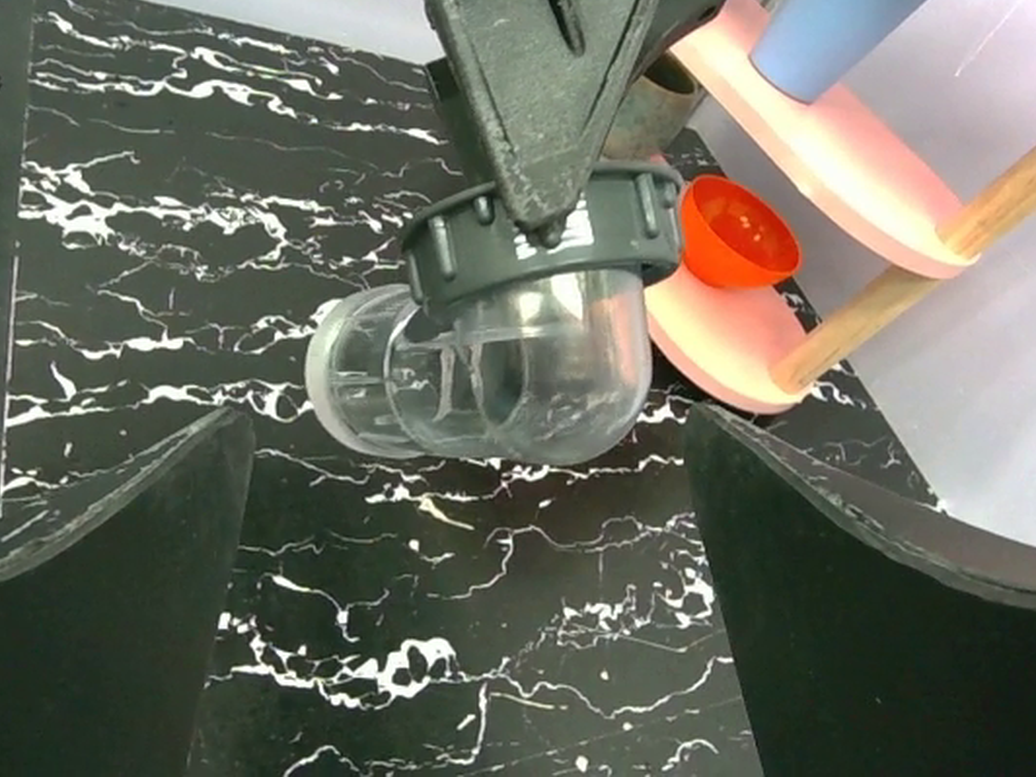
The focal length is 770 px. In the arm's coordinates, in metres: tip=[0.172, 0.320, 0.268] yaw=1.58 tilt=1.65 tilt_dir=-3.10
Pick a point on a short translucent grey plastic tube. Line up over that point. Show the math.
Short translucent grey plastic tube: at (534, 376)
Where the gripper would land: (210, 757)
Offset right in the image: about 0.017 m
Offset up in the image: about 0.015 m
Image right, in the arm's axes = (cos(yaw), sin(yaw)) = (cos(1.58), sin(1.58)) = (-0.009, 1.000)
Image up, in the arm's axes = (-sin(yaw), cos(yaw)) = (-1.000, -0.009)
Move = offset right * image right + offset up * image up = 0.017 * (-0.009, 1.000) + 0.015 * (-1.000, -0.009) = (-0.015, 0.017) m
Target = tip + move = (0.172, 0.320) + (-0.015, 0.017) = (0.157, 0.337) m
Length of the move = sqrt((-0.015)^2 + 0.017^2) = 0.023 m
Lined up to begin with (within 0.02 m)? 0.023 >= 0.02, so no
